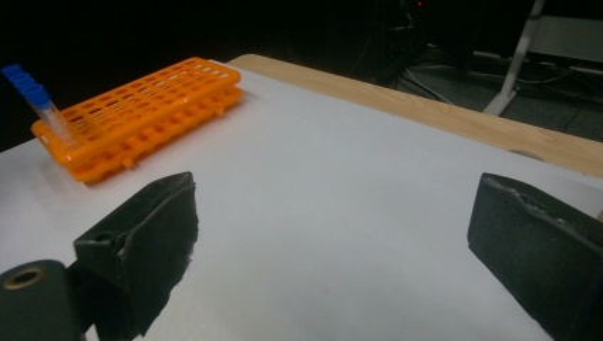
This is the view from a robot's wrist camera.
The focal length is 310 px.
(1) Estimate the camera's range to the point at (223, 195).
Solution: 0.32 m
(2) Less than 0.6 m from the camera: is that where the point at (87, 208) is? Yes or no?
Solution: Yes
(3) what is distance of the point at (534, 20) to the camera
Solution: 1.26 m
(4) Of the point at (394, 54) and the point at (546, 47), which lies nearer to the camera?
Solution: The point at (546, 47)
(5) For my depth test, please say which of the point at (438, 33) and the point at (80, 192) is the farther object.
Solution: The point at (438, 33)
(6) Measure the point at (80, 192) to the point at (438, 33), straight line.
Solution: 1.92 m
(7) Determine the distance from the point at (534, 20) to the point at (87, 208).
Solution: 1.64 m
